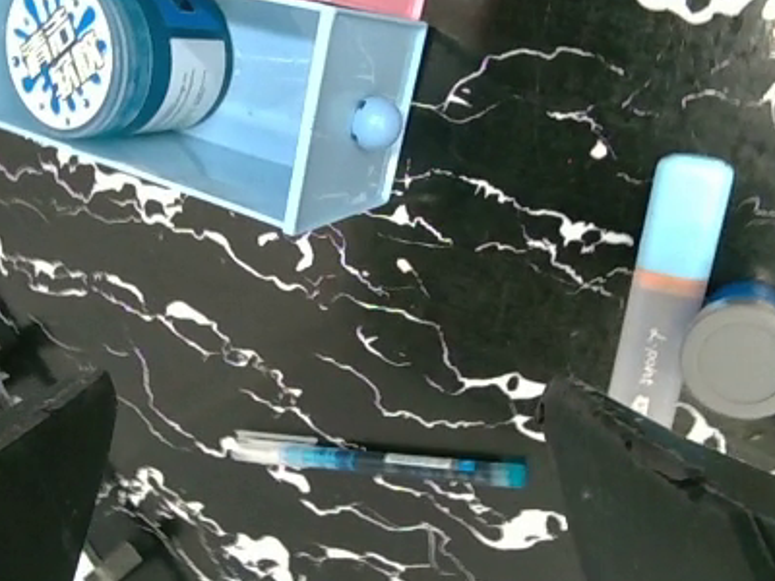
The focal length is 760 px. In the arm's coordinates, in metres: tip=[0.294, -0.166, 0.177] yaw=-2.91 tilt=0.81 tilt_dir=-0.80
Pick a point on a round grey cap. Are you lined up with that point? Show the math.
Round grey cap: pixel (746, 361)
Spot straight below the gripper: (536, 272)
Error right in the picture ≈ 0.075 m
Error up in the picture ≈ -0.008 m
Picture right, in the arm's axes = (cos(yaw), sin(yaw)) = (cos(-2.91), sin(-2.91)) = (-0.973, -0.230)
Picture up, in the arm's axes = (-sin(yaw), cos(yaw)) = (0.230, -0.973)
Move = error right × picture right + error up × picture up = 0.075 × (-0.973, -0.230) + (-0.008) × (0.230, -0.973) = (-0.075, -0.009) m
Target = tip + move = (0.294, -0.166) + (-0.075, -0.009) = (0.219, -0.175) m
Length of the move = √((-0.075)² + (-0.009)²) = 0.076 m
Lined up (within 0.02 m)? 0.076 ≥ 0.02, so no
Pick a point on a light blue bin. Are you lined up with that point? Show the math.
Light blue bin: pixel (278, 157)
Spot straight below the gripper: (536, 272)
Error right in the picture ≈ -0.115 m
Error up in the picture ≈ 0.041 m
Picture right, in the arm's axes = (cos(yaw), sin(yaw)) = (cos(-2.91), sin(-2.91)) = (-0.973, -0.230)
Picture up, in the arm's axes = (-sin(yaw), cos(yaw)) = (0.230, -0.973)
Move = error right × picture right + error up × picture up = -0.115 × (-0.973, -0.230) + 0.041 × (0.230, -0.973) = (0.121, -0.013) m
Target = tip + move = (0.294, -0.166) + (0.121, -0.013) = (0.415, -0.179) m
Length of the move = √(0.121² + (-0.013)²) = 0.122 m
Lined up (within 0.02 m)? 0.122 ≥ 0.02, so no
